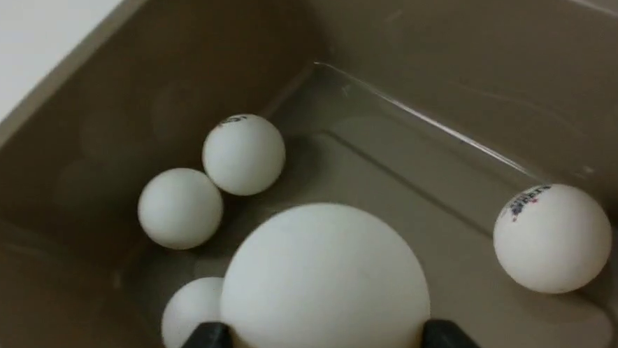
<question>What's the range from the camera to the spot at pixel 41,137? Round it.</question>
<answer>The depth is 27 cm.</answer>
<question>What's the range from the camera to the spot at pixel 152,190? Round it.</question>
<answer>The depth is 29 cm.</answer>
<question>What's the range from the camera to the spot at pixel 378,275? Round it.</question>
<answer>The depth is 11 cm.</answer>
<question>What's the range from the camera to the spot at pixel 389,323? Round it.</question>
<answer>The depth is 11 cm.</answer>
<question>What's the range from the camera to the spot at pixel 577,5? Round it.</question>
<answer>The depth is 20 cm.</answer>
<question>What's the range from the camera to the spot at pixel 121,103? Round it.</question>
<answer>The depth is 29 cm.</answer>
